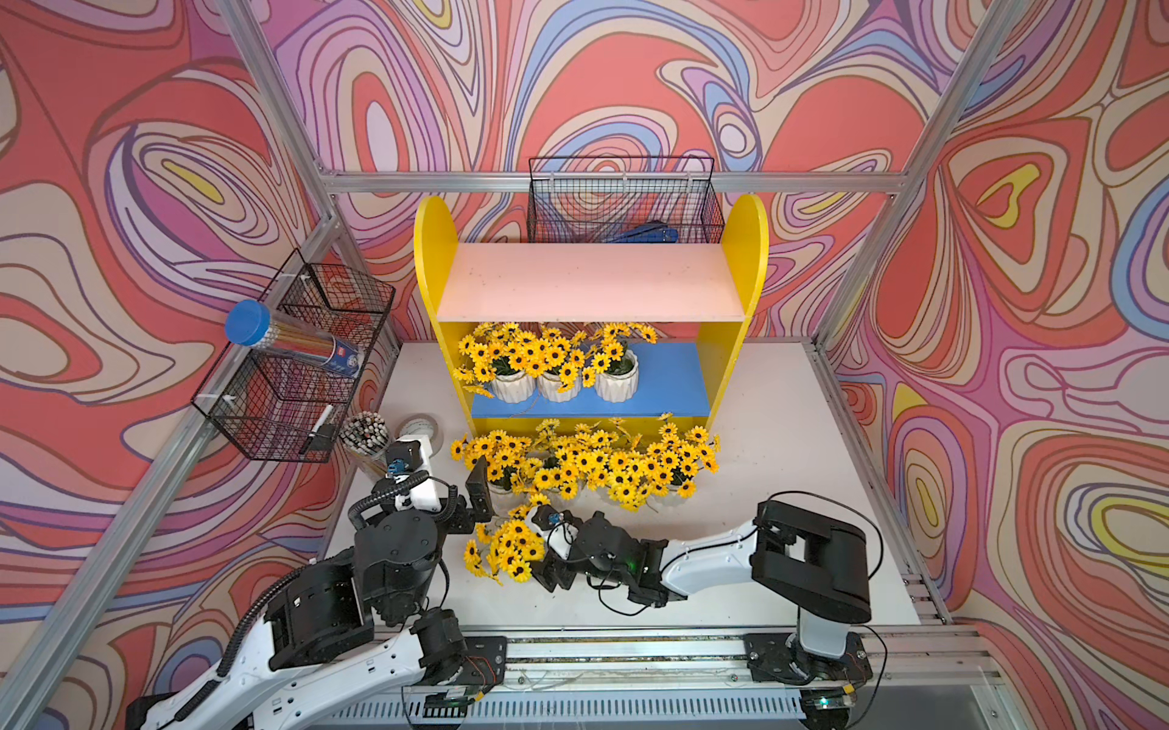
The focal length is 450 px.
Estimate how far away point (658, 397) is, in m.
0.927
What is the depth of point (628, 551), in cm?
63.8
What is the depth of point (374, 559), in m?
0.402
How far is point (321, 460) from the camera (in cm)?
69.6
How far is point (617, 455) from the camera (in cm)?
82.7
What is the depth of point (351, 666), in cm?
58.7
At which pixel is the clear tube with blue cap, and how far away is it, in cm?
(345, 356), 76.7 cm
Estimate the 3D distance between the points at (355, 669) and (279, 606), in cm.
21.8
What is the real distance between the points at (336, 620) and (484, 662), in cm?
40.4
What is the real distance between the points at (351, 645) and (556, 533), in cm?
31.8
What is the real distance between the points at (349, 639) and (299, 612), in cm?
5.4
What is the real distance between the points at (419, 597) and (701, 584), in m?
0.343
